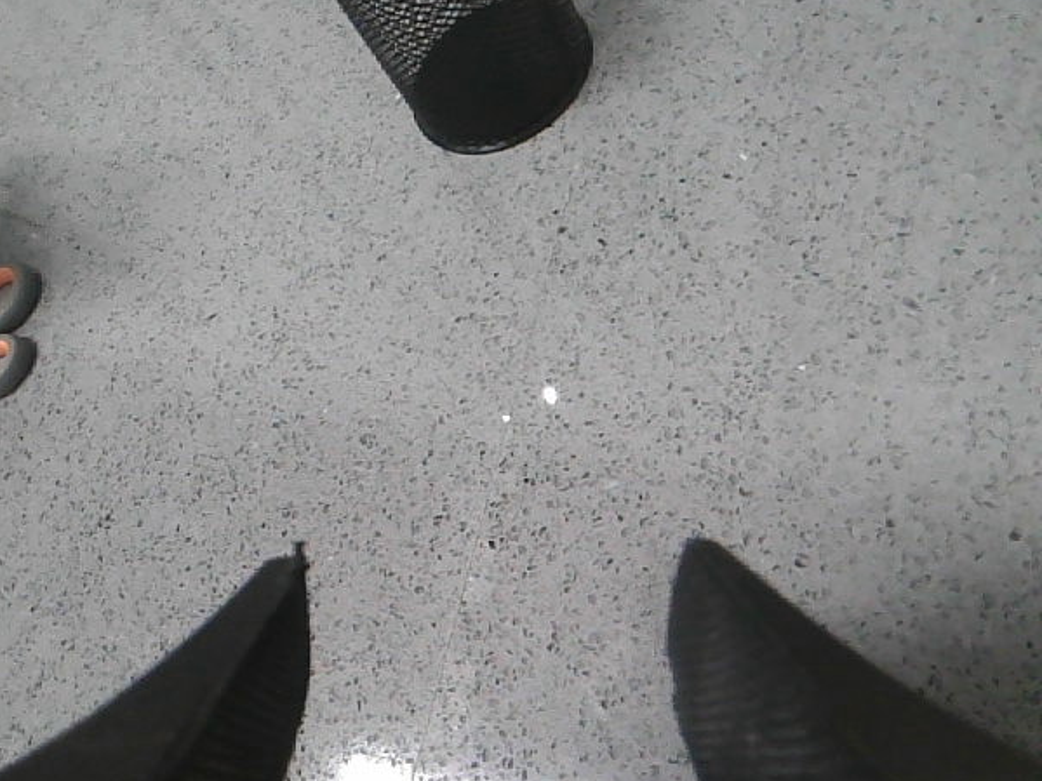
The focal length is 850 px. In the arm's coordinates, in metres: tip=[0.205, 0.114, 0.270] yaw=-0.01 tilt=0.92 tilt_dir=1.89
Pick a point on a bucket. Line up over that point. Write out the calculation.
Bucket: at (477, 60)
Where the gripper would land: (712, 723)
Gap right in the image: about -0.043 m
Gap up in the image: about 0.231 m
Image right, in the arm's axes = (cos(yaw), sin(yaw)) = (cos(-0.01), sin(-0.01)) = (1.000, -0.010)
Image up, in the arm's axes = (-sin(yaw), cos(yaw)) = (0.010, 1.000)
Move = gap right * image right + gap up * image up = -0.043 * (1.000, -0.010) + 0.231 * (0.010, 1.000) = (-0.041, 0.231) m
New position = tip + move = (0.205, 0.114) + (-0.041, 0.231) = (0.164, 0.345) m
Distance to move = sqrt((-0.041)^2 + 0.231^2) = 0.235 m
Lined up before moving (within 0.02 m)? 0.235 >= 0.02, so no
